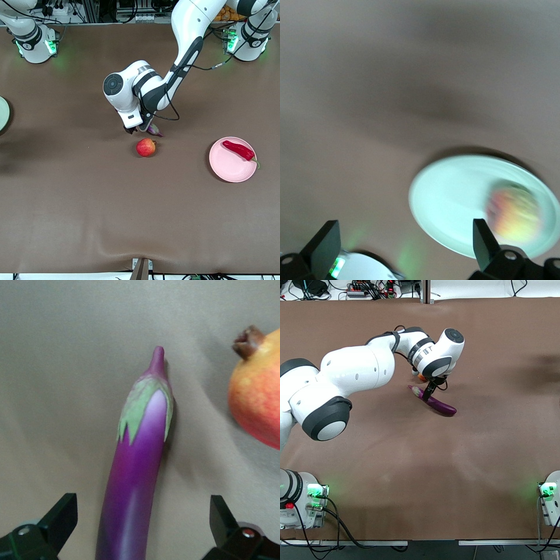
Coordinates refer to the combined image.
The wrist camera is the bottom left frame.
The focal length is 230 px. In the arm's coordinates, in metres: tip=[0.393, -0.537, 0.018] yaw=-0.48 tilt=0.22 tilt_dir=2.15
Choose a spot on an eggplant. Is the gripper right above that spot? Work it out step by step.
Eggplant: pixel (136, 472)
Going straight down, the gripper lands at: (143, 508)
Error right in the picture ≈ 0.001 m
Error up in the picture ≈ 0.030 m
Picture right, in the arm's axes = (cos(yaw), sin(yaw)) = (cos(-0.48), sin(-0.48)) = (0.887, -0.462)
Picture up, in the arm's axes = (-sin(yaw), cos(yaw)) = (0.462, 0.887)
Move = error right × picture right + error up × picture up = 0.001 × (0.887, -0.462) + 0.030 × (0.462, 0.887) = (0.015, 0.026) m
New position = tip + move = (0.393, -0.537) + (0.015, 0.026) = (0.408, -0.511) m
Length of the move = √(0.015² + 0.026²) = 0.030 m
Lined up (within 0.02 m)? 0.030 ≥ 0.02, so no
